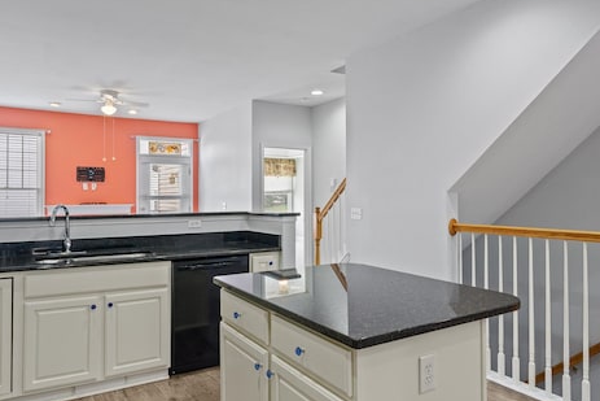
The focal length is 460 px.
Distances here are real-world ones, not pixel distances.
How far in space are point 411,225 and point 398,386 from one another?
220 centimetres

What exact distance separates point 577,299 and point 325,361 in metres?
3.53

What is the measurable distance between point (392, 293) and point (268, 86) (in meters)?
3.92

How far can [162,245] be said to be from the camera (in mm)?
3832

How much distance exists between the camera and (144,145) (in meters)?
7.79

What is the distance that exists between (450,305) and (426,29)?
2444mm

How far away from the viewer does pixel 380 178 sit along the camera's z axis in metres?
3.86

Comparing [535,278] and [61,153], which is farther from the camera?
[61,153]

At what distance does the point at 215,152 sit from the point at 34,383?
495cm

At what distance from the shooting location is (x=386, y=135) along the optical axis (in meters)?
3.78

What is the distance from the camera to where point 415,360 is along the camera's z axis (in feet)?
4.96

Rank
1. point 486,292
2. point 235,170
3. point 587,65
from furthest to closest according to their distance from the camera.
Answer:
point 235,170
point 587,65
point 486,292

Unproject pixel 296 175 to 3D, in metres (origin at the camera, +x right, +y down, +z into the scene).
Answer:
(-0.06, -0.37, 6.93)

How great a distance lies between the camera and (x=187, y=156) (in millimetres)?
8148

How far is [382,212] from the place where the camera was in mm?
3825

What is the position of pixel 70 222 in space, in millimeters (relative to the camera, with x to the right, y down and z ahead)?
(-1720, 167, 3476)

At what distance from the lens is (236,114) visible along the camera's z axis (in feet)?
21.8

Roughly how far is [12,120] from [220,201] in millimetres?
3215

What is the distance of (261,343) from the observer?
1906 millimetres

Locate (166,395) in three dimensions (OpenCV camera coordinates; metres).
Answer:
(-0.88, 1.29, 3.03)

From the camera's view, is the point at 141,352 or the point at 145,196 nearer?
the point at 141,352

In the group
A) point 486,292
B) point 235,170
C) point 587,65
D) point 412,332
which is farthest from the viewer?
point 235,170

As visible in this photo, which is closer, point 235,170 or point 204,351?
point 204,351
